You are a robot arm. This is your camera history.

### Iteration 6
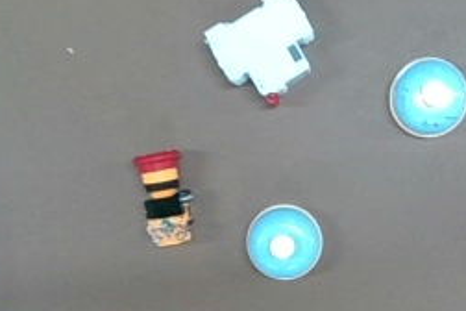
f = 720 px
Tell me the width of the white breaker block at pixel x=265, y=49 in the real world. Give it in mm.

78mm.


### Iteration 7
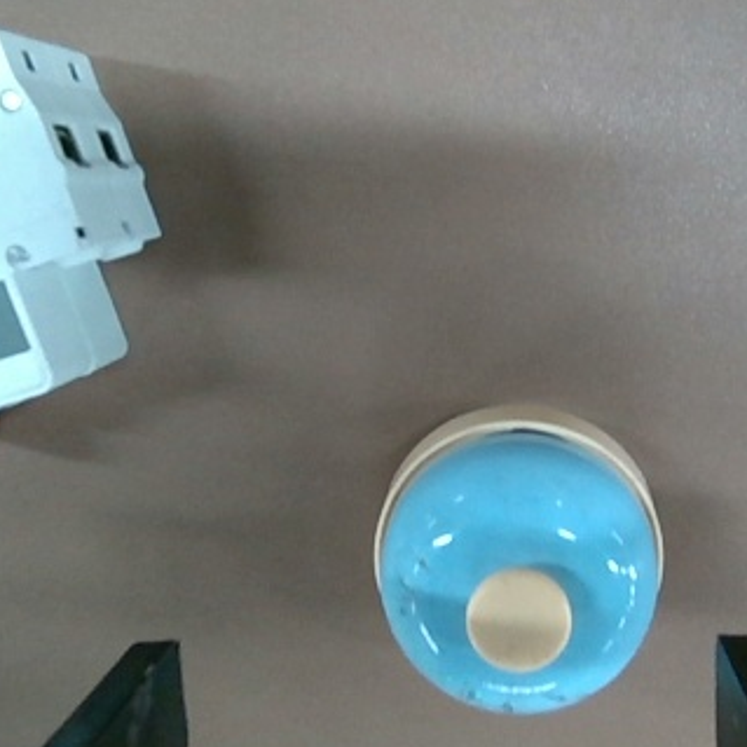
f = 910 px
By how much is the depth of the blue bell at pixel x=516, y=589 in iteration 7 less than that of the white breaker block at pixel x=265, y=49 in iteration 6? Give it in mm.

391mm.

